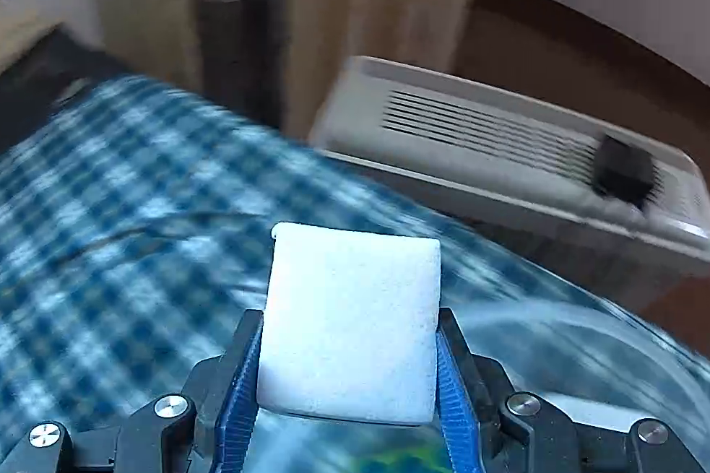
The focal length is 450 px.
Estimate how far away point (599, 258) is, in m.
0.49
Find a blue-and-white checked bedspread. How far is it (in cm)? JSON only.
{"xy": [65, 289], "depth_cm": 18.7}
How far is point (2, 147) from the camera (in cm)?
24.3
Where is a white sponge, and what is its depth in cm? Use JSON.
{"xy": [354, 302], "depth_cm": 10.6}
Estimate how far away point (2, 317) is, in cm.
17.0
